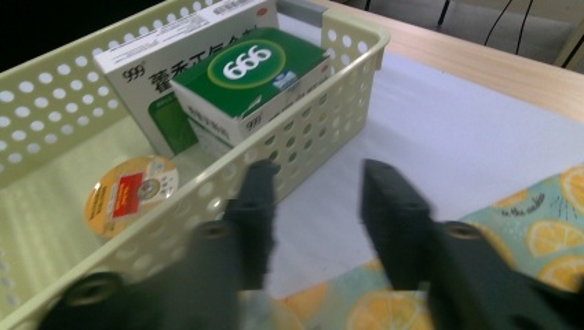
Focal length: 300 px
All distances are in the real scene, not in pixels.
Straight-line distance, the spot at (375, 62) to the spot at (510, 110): 14 cm.
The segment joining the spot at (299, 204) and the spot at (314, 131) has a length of 6 cm.
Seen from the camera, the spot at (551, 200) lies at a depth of 20 cm.
